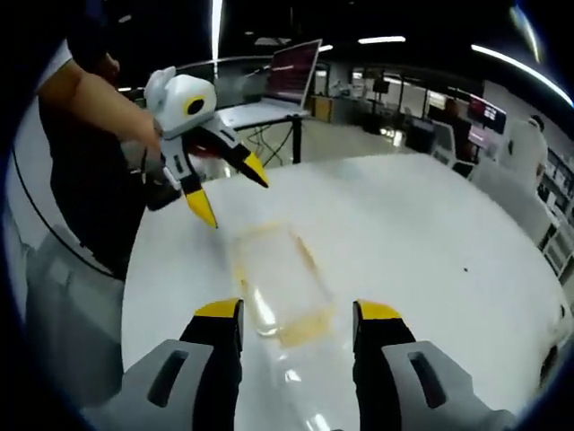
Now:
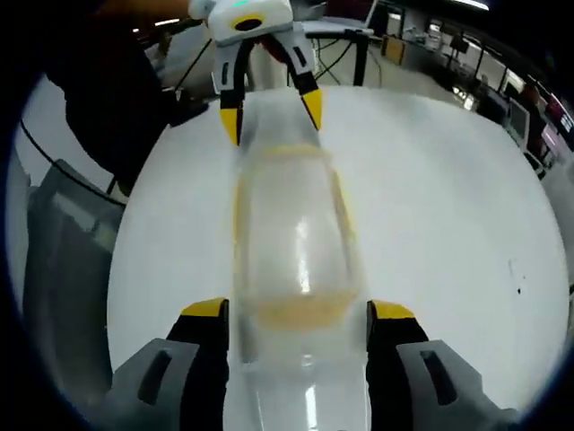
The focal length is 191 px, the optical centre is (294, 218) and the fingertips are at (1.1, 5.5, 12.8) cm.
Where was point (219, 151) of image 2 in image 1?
[198, 233]
